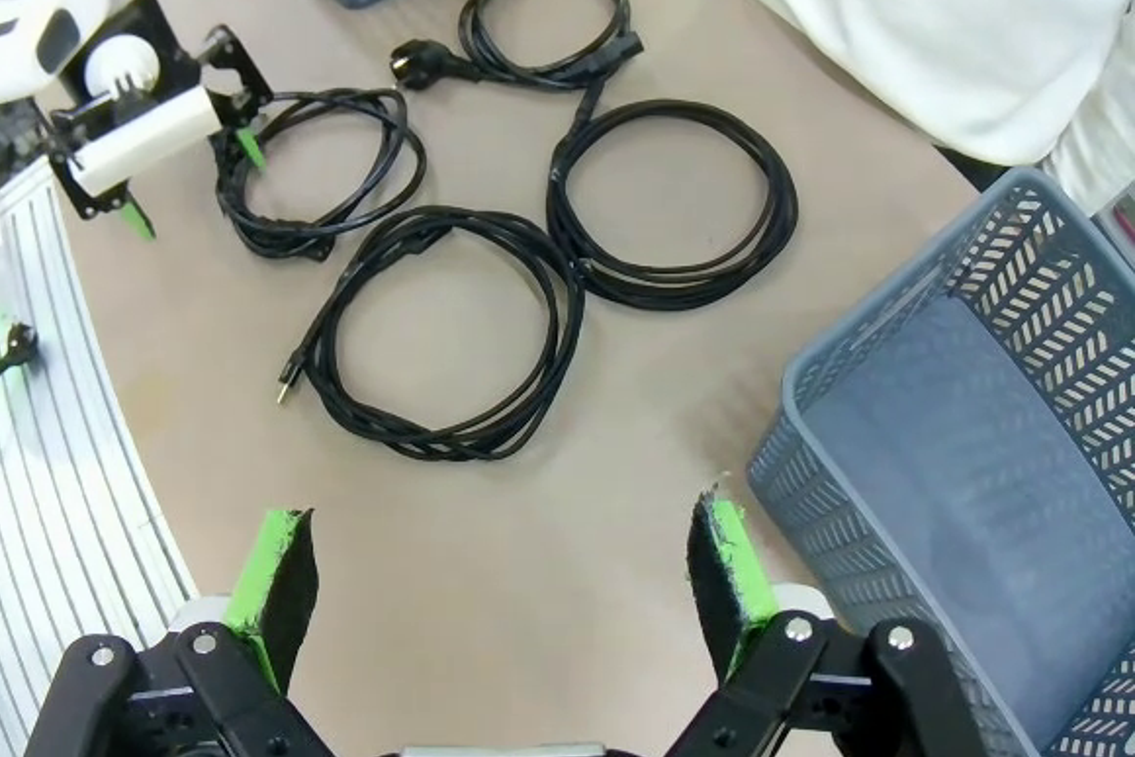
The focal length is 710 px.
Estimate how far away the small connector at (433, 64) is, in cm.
54.1
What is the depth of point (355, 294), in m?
0.450
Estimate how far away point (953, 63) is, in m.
0.414
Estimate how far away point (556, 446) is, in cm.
40.2
